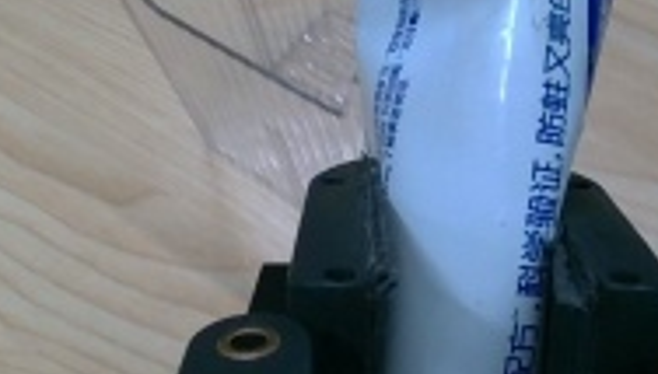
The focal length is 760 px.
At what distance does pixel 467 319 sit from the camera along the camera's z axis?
0.08 metres

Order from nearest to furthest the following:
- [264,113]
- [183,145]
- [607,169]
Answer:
1. [264,113]
2. [607,169]
3. [183,145]

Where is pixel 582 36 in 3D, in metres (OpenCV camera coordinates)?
(0.026, -0.015, 0.076)

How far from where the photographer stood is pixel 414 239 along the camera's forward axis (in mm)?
83

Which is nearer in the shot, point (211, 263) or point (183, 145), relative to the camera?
point (211, 263)

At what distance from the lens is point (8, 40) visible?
0.33 metres

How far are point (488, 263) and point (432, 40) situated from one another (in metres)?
0.03

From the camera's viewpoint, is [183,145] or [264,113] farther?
[183,145]

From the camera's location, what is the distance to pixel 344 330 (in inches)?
2.99

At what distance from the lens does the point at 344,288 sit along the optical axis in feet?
0.25

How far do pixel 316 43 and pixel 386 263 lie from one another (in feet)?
0.74

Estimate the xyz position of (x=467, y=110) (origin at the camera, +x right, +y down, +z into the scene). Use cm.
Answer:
(1.5, -0.8, 7.9)

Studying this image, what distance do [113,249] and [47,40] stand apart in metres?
0.11

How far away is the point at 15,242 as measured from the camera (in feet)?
0.91

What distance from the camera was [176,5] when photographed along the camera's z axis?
0.779 ft

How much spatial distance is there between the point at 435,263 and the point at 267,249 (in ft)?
0.60

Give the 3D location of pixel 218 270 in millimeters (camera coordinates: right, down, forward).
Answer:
(-36, 28, 260)

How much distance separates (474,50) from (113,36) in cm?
26.6

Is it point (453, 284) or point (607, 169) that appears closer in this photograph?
point (453, 284)

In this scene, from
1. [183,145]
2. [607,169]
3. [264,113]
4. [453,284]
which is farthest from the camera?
[183,145]

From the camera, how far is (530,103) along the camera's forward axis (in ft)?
0.25

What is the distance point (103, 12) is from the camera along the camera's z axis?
326 mm
